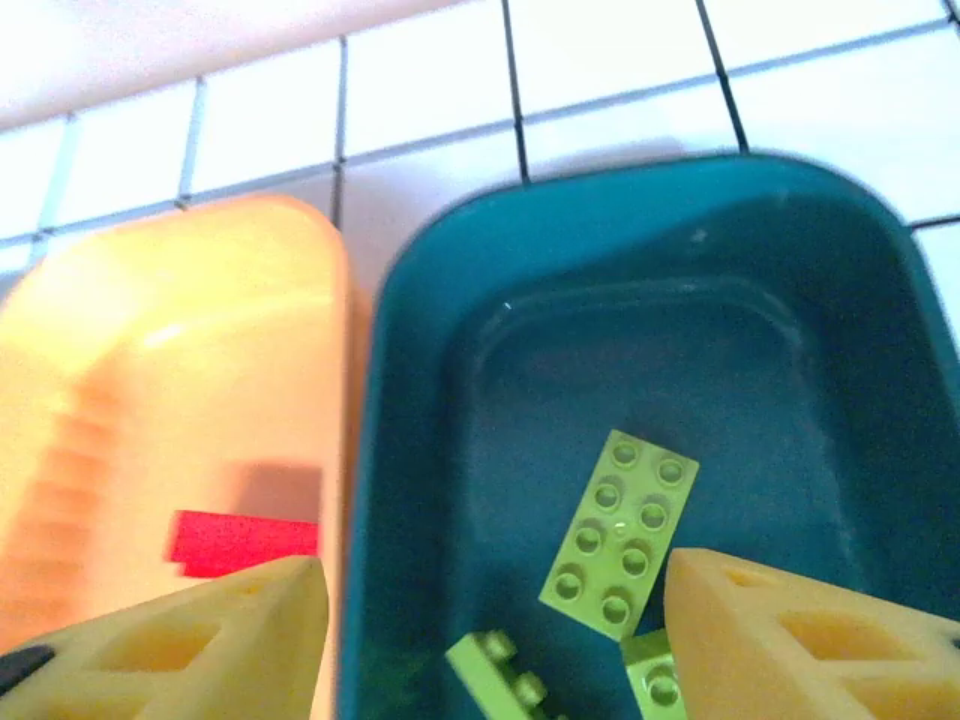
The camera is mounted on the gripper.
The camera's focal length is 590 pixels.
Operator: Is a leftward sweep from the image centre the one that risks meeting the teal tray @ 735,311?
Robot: no
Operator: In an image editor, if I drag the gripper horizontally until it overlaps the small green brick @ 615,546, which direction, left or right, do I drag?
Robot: right
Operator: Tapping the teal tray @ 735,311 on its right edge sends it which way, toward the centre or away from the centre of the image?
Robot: toward the centre
